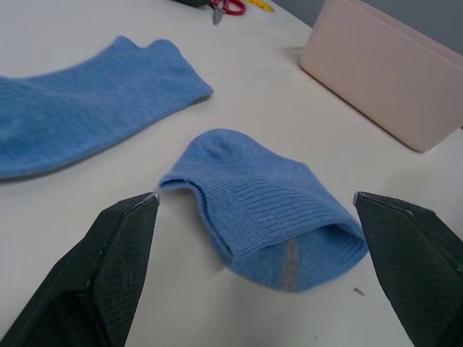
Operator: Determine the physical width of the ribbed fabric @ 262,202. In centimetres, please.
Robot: I'd put it at 12.3 centimetres.
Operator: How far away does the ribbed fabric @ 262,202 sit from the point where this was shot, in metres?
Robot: 0.163 metres.
